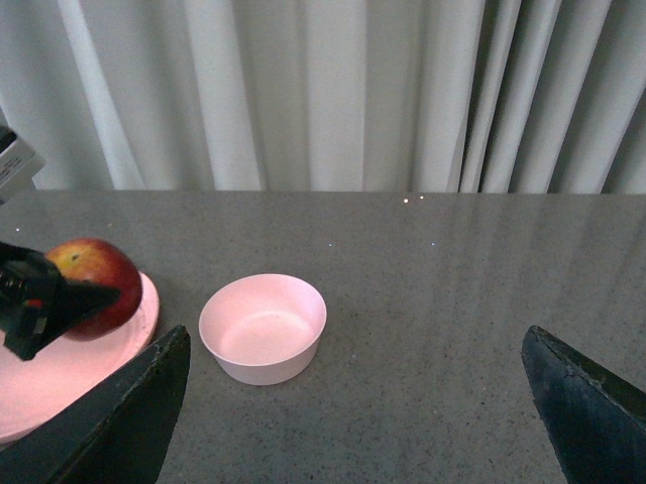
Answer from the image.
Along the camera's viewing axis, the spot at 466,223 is 24.8in out.
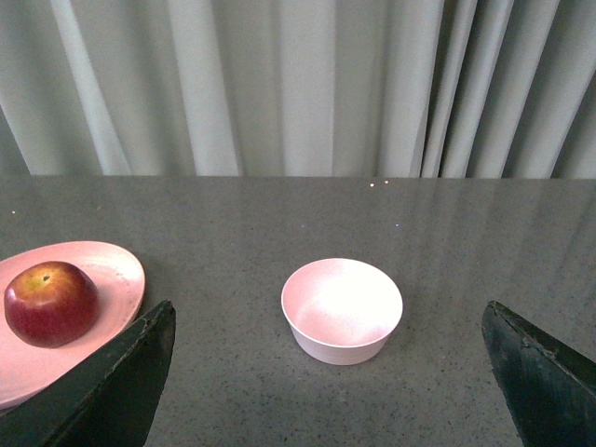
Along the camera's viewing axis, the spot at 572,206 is 24.6in out.
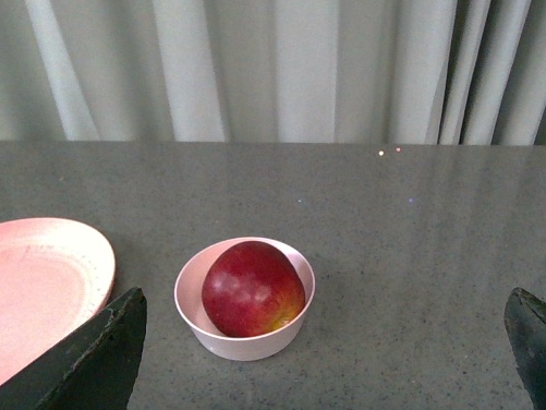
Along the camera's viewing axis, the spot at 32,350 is 15.0in out.
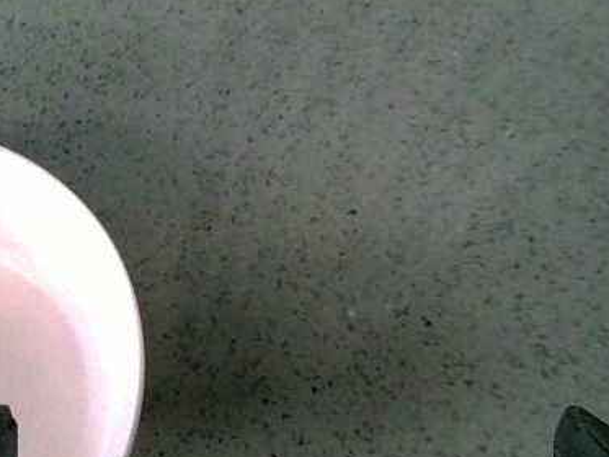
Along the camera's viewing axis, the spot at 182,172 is 8.4in out.
